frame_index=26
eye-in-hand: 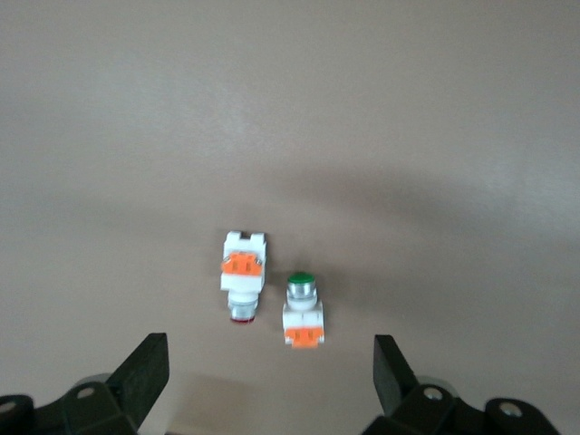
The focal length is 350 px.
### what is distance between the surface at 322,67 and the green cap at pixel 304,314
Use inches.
Looks like 8.6 inches.

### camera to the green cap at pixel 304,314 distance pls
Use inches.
The green cap at pixel 304,314 sits about 12.5 inches away.

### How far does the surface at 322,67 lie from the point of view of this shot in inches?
It's 11.9 inches away.

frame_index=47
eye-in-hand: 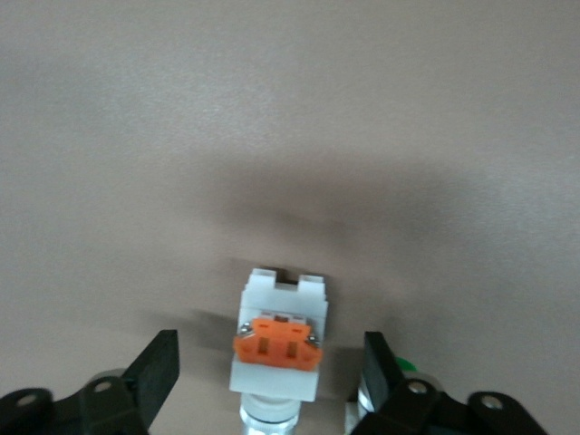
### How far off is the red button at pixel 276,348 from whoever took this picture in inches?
It's 5.7 inches away.

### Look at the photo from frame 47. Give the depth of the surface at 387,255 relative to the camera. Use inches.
I'd say 6.6 inches.

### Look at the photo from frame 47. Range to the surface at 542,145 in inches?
The surface at 542,145 sits about 6.2 inches away.

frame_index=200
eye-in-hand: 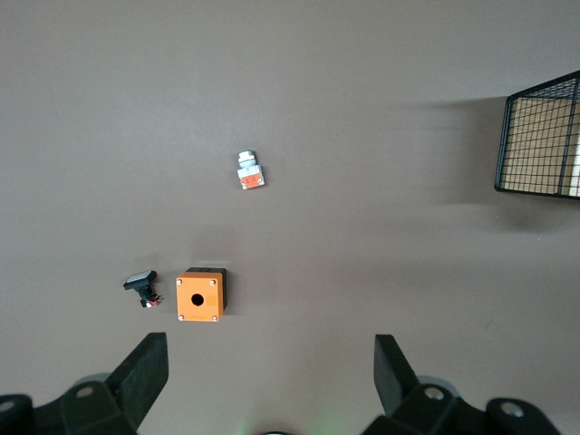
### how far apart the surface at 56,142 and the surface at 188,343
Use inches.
17.4 inches

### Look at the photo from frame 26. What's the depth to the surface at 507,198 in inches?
Around 12.5 inches.

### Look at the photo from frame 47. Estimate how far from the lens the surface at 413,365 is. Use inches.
It's roughly 7.0 inches from the lens.

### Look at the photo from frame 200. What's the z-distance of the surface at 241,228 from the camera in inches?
25.1 inches from the camera.

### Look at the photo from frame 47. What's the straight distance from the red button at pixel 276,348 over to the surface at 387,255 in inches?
Roughly 2.6 inches.

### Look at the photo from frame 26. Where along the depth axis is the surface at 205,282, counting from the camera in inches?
13.5 inches or so.

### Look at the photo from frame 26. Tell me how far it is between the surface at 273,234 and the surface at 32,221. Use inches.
Straight line: 9.2 inches.

